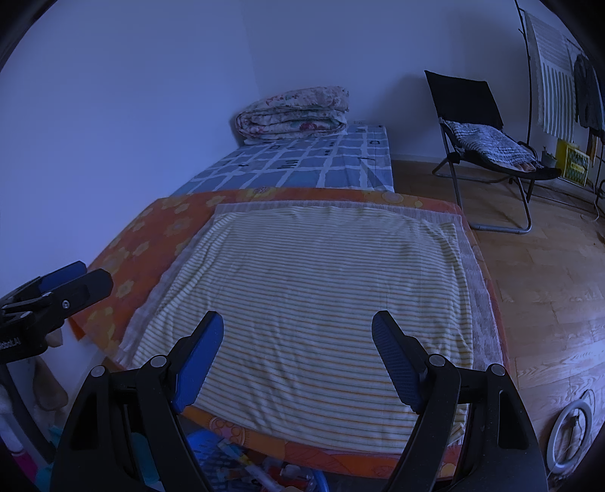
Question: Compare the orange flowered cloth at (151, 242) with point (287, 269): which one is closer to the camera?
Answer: Point (287, 269).

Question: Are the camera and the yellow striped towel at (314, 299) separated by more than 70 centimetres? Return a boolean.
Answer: False

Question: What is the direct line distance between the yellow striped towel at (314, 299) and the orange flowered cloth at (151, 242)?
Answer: 55.3 centimetres.

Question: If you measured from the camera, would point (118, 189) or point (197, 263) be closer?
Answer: Point (197, 263).

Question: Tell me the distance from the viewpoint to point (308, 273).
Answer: 40.4 centimetres.

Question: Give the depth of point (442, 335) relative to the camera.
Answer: 27.0 centimetres.

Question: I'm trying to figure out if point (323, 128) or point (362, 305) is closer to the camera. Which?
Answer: Point (362, 305).

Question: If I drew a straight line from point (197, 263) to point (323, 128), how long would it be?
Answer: 119.2 centimetres.

